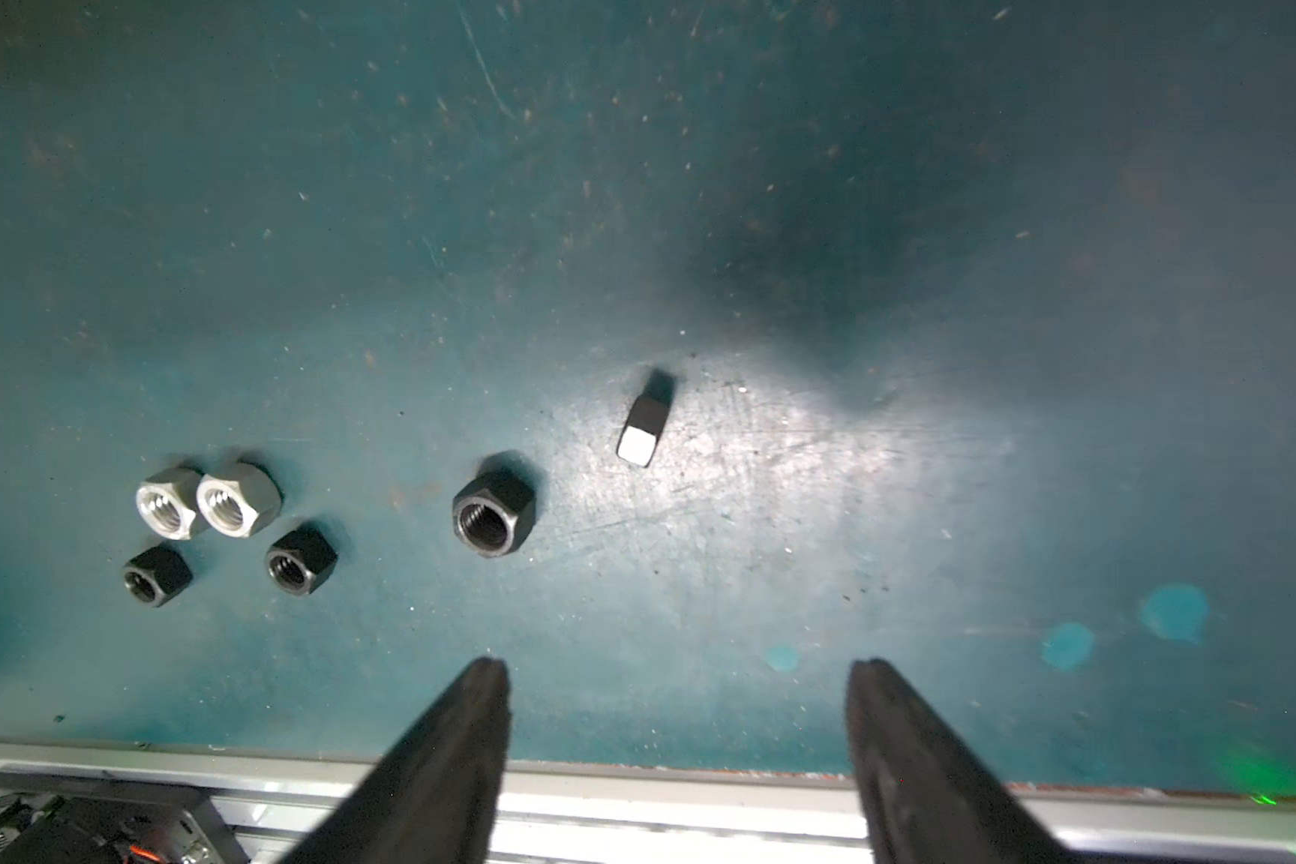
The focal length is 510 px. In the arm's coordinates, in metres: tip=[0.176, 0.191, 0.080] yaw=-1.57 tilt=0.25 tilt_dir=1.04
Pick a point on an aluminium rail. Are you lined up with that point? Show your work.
Aluminium rail: pixel (711, 805)
Going straight down, the gripper lands at: (714, 501)
Error right in the image ≈ 0.003 m
Error up in the image ≈ -0.131 m
Image right, in the arm's axes = (cos(yaw), sin(yaw)) = (cos(-1.57), sin(-1.57)) = (0.001, -1.000)
Image up, in the arm's axes = (-sin(yaw), cos(yaw)) = (1.000, 0.001)
Move = error right * image right + error up * image up = 0.003 * (0.001, -1.000) + (-0.131) * (1.000, 0.001) = (-0.131, -0.003) m
Goal = tip + move = (0.176, 0.191) + (-0.131, -0.003) = (0.045, 0.188) m
Length of the move = sqrt((-0.131)^2 + (-0.003)^2) = 0.131 m
Lined up (within 0.02 m)? 0.131 >= 0.02, so no
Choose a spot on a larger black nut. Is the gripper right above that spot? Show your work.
Larger black nut: pixel (493, 514)
Going straight down, the gripper lands at: (714, 501)
Error right in the image ≈ -0.075 m
Error up in the image ≈ -0.011 m
Image right, in the arm's axes = (cos(yaw), sin(yaw)) = (cos(-1.57), sin(-1.57)) = (0.001, -1.000)
Image up, in the arm's axes = (-sin(yaw), cos(yaw)) = (1.000, 0.001)
Move = error right * image right + error up * image up = -0.075 * (0.001, -1.000) + (-0.011) * (1.000, 0.001) = (-0.011, 0.075) m
Goal = tip + move = (0.176, 0.191) + (-0.011, 0.075) = (0.165, 0.266) m
Length of the move = sqrt((-0.011)^2 + 0.075^2) = 0.076 m
Lined up (within 0.02 m)? 0.076 >= 0.02, so no
